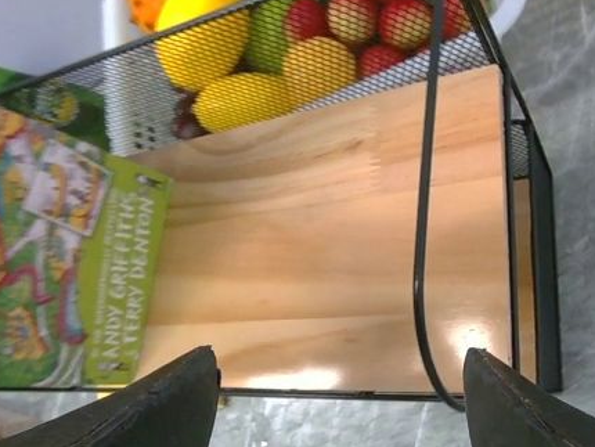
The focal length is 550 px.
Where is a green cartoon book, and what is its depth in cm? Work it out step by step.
Location: (35, 229)
Endpoints: (35, 386), (38, 123)
Size in the image = √((38 − 35)² + (386 − 123)²) = 263 px
Physical size ≈ 13.2 cm
Depth = focal length × physical size / size in the image = 550 × 13.2 / 263 = 27.6 cm
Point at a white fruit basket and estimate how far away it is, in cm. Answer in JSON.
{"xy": [140, 125], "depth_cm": 48.1}
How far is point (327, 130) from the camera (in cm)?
28.8
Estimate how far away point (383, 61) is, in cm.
39.4
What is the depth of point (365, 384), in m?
0.26
